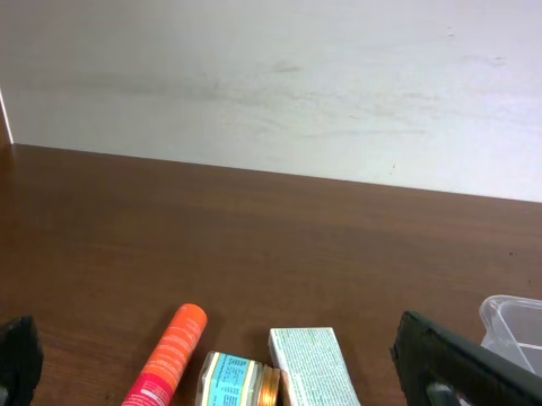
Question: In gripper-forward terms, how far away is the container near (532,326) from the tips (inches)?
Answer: ~5.4 in.

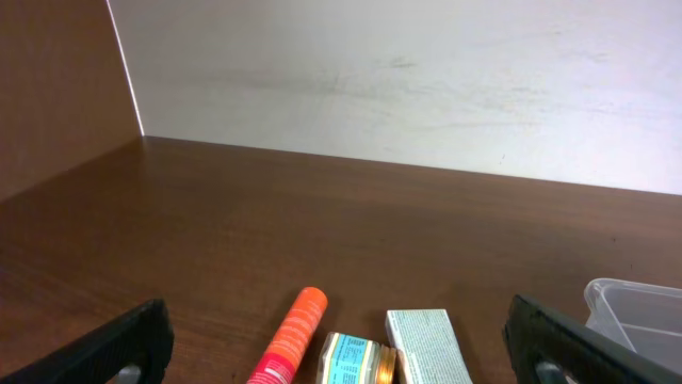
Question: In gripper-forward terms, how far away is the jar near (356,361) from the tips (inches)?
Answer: ~3.6 in.

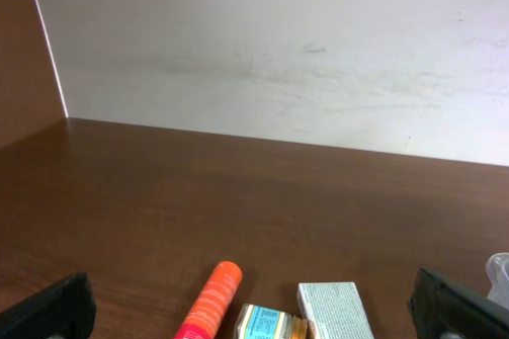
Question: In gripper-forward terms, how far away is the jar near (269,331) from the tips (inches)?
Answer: ~3.6 in.

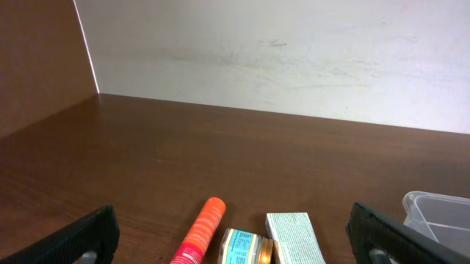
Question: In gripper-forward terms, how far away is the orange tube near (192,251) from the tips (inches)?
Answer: ~3.6 in.

